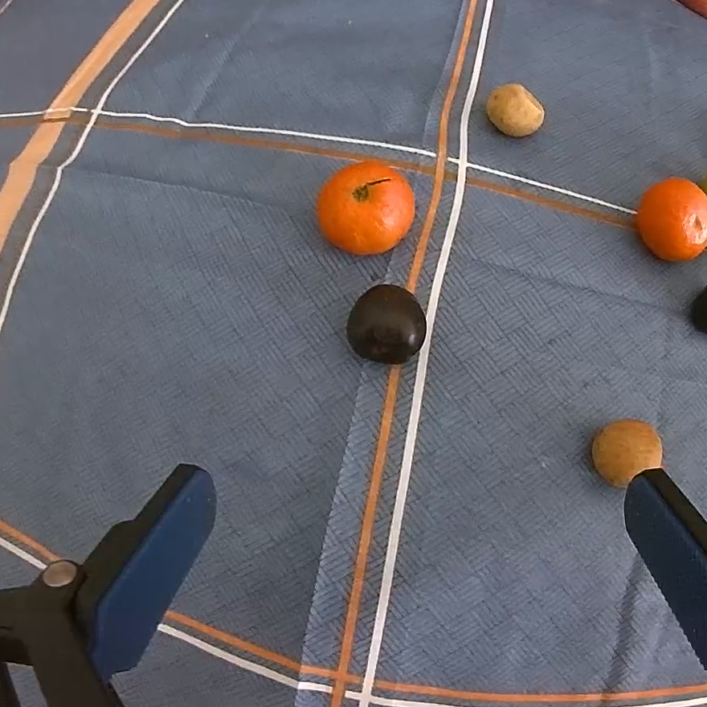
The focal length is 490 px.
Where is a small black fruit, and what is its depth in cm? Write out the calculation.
Location: (387, 318)
Endpoints: (348, 317), (426, 330)
Size in the image = sqrt((426 - 348)^2 + (330 - 317)^2) = 79 px
Actual size ≈ 2.8 cm
Distance = focal length * actual size / size in the image = 490 * 2.8 / 79 = 17.4 cm
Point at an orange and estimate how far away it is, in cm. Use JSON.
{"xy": [677, 217], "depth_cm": 18.4}
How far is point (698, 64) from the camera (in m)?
0.253
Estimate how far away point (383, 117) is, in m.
0.221
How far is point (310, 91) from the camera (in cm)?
22.5
